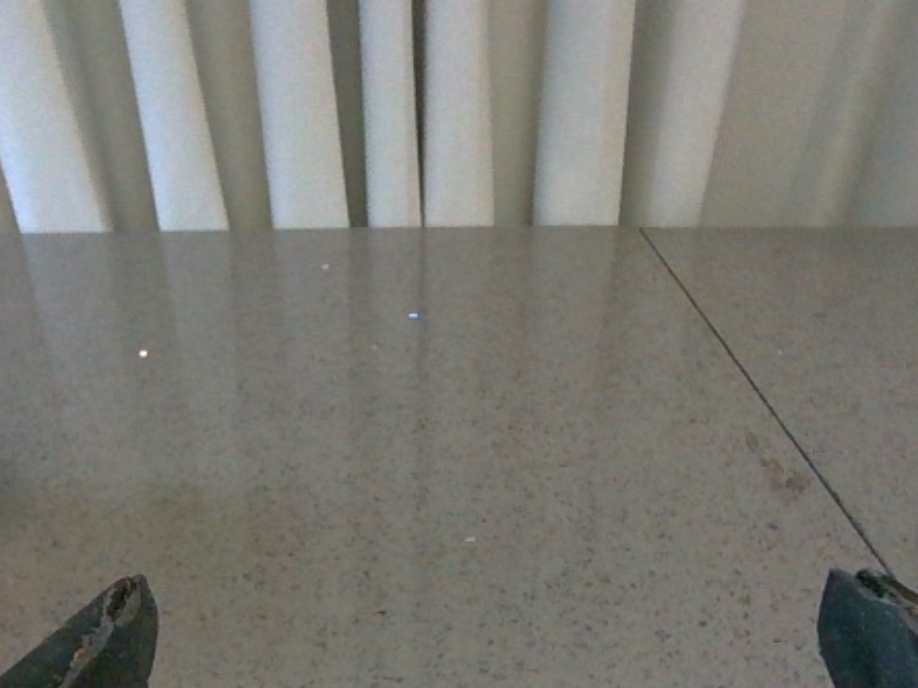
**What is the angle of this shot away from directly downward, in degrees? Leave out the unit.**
64

